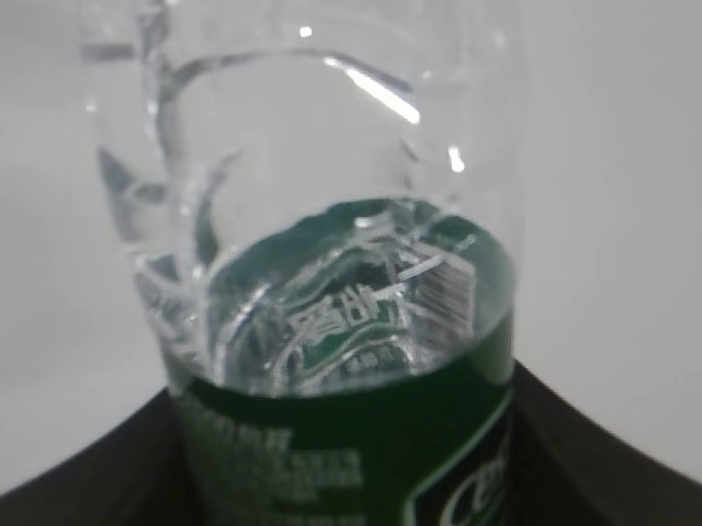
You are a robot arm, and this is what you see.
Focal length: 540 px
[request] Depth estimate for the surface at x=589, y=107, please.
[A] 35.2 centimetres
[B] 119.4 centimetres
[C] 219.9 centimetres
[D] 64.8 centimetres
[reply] A
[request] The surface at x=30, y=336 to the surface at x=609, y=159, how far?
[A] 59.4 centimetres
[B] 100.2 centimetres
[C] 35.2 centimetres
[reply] C
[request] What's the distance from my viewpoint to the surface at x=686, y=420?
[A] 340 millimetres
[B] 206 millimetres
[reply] A
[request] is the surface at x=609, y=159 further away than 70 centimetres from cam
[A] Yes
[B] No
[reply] B
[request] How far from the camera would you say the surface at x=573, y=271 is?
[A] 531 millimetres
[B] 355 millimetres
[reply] B
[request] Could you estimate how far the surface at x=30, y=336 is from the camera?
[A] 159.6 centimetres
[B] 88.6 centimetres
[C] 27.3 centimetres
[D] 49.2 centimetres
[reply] C
